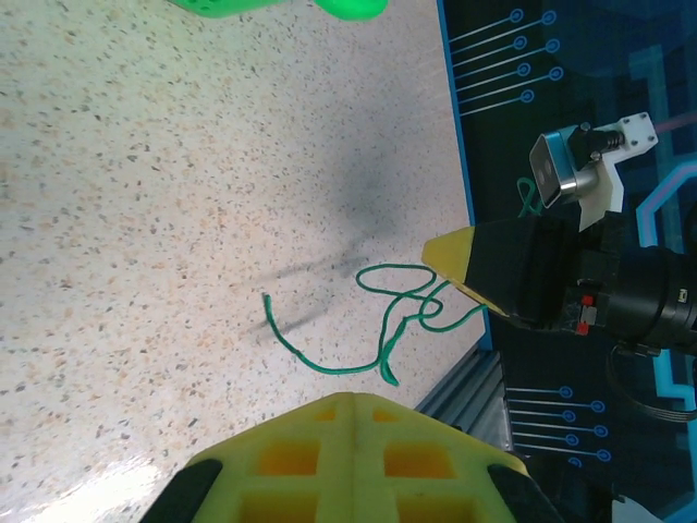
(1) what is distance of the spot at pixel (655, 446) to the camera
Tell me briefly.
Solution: Somewhere near 22.2 in.
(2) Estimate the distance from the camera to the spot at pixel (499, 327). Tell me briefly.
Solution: Maybe 25.6 in.
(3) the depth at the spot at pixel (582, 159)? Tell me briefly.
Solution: 9.7 in from the camera.
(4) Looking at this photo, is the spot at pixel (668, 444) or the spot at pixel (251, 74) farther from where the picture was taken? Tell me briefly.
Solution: The spot at pixel (668, 444) sits farther back.
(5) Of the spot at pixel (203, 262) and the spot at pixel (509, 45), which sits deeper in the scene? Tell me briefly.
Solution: That's the spot at pixel (509, 45).
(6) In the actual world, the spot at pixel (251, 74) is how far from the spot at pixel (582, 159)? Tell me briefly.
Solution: Best guess: 8.2 in.
